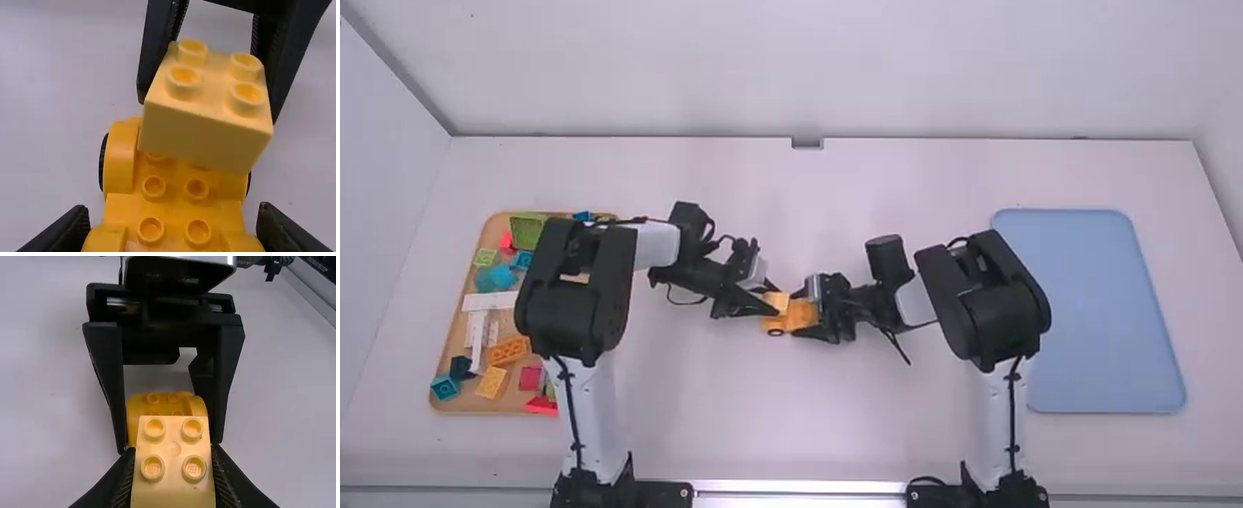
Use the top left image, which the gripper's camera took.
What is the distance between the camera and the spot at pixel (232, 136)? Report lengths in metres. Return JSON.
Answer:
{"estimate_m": 0.069}
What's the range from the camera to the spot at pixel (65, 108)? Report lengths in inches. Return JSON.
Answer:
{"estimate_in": 6.3}
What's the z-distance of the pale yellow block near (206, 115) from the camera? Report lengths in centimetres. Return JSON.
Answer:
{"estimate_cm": 6.7}
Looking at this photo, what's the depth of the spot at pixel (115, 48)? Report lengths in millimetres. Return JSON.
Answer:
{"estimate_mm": 207}
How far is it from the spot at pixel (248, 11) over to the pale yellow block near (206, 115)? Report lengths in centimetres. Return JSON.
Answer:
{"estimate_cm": 9.9}
